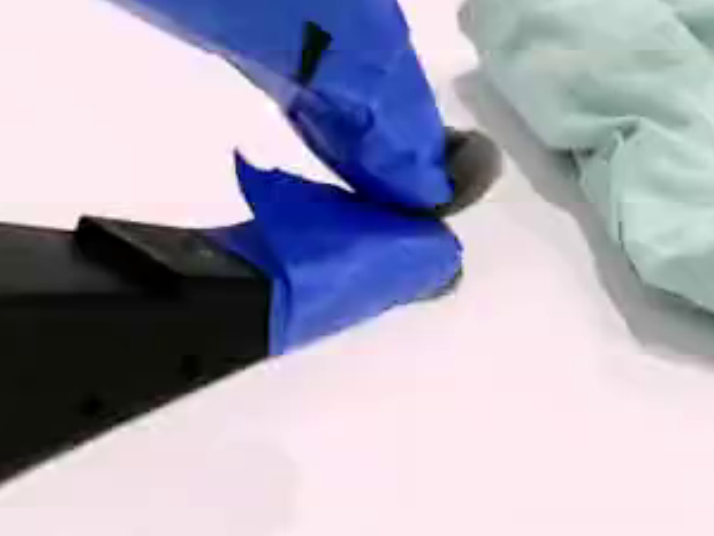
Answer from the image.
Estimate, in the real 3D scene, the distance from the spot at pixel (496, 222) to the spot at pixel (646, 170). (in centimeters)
roughly 2.8 cm
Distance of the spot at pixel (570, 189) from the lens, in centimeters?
That's 15.6 cm.
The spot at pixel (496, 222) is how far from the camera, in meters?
The camera is 0.154 m from the spot at pixel (496, 222).
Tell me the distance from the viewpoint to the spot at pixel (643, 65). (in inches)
Its depth is about 5.8 in.
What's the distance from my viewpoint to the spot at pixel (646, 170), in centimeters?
It's about 13.5 cm away.
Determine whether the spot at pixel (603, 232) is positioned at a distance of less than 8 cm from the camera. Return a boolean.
False
